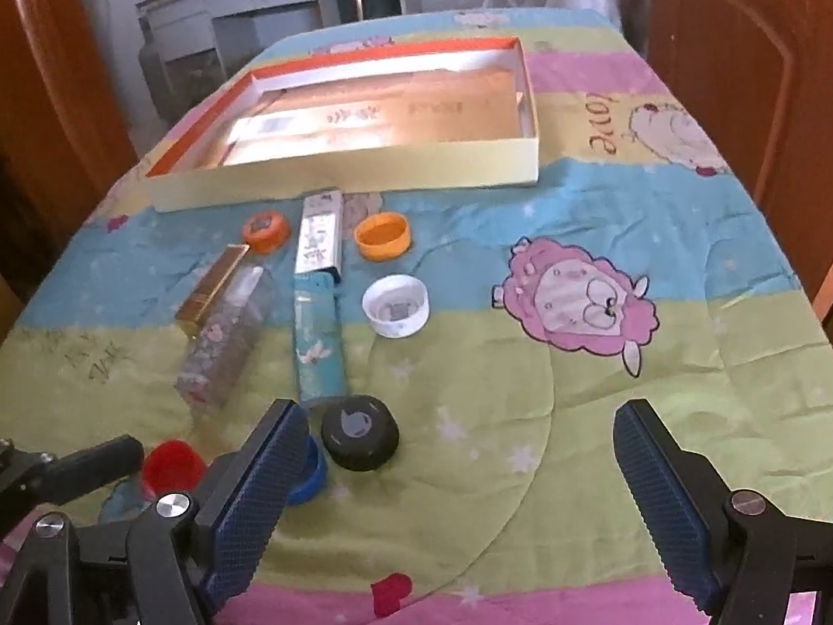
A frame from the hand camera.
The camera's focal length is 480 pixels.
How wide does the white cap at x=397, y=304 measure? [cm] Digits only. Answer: 3.0
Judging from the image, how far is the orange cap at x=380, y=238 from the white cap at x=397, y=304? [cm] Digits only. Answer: 5.4
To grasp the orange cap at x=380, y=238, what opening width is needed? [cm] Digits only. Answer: 3.1
